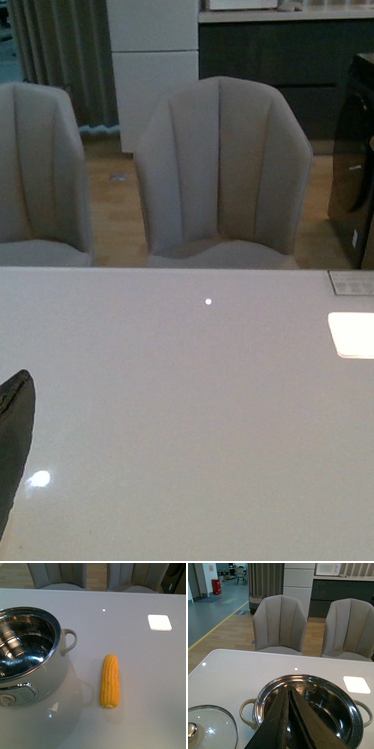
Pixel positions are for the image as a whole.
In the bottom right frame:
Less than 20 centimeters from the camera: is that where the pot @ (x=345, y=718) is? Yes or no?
no
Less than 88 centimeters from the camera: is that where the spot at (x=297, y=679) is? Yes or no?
yes
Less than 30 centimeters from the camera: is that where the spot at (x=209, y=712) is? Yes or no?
no
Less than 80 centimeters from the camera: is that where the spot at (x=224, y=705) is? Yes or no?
yes
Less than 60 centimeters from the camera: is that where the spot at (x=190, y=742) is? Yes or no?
yes
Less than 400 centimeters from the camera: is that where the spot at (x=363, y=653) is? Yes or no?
yes
